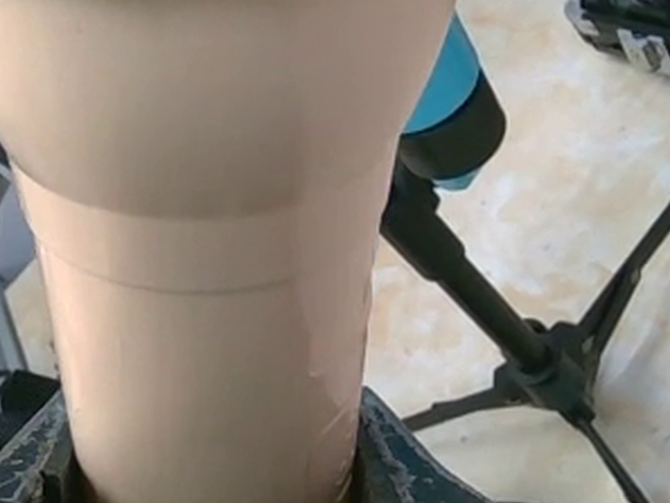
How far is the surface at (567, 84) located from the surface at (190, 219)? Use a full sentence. distance from the surface at (567, 84) to the surface at (190, 219) is roughly 48.6 cm
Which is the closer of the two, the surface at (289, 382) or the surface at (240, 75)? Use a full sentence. Of the surface at (240, 75) and the surface at (289, 382), the one nearer the lens is the surface at (240, 75).
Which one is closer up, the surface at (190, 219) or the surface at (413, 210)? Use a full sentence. Of the surface at (190, 219) and the surface at (413, 210), the lower depth value goes to the surface at (190, 219).
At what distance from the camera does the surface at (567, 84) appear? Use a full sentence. In this image, the depth of the surface at (567, 84) is roughly 53.8 cm.
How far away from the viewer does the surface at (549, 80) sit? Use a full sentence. Seen from the camera, the surface at (549, 80) lies at a depth of 55.1 cm.
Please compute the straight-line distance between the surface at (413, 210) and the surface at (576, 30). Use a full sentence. The distance of the surface at (413, 210) from the surface at (576, 30) is about 28.4 cm.
